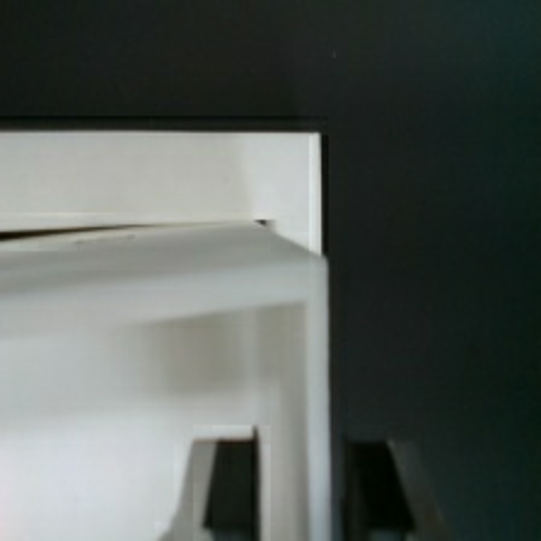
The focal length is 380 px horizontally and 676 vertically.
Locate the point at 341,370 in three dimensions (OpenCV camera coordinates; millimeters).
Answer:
(36, 31, 202)

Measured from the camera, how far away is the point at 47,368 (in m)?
0.165

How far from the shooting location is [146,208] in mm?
150

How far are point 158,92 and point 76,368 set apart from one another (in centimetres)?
7.7

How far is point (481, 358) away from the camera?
0.714ft

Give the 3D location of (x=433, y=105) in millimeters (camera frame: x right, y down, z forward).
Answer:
(85, -48, 203)

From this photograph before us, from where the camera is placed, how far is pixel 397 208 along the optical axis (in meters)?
0.203

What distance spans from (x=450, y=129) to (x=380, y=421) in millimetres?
96

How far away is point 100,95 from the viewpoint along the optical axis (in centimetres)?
17.2

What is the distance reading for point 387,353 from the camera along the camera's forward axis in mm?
206

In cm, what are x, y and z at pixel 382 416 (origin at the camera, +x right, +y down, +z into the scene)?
(5.9, 4.6, 20.8)

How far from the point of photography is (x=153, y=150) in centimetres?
14.9

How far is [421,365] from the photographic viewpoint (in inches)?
8.29

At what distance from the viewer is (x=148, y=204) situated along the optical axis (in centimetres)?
15.0

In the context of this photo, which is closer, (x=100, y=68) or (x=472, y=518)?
(x=100, y=68)

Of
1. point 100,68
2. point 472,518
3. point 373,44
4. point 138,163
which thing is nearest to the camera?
point 138,163

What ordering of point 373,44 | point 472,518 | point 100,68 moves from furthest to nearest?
point 472,518 > point 373,44 > point 100,68

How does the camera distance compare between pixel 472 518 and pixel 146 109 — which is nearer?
pixel 146 109

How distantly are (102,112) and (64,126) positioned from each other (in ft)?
0.055

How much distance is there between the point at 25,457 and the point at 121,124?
92 mm

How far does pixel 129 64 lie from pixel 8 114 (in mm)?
52

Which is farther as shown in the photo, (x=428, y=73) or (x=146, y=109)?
(x=428, y=73)

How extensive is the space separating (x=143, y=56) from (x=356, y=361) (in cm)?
13.5
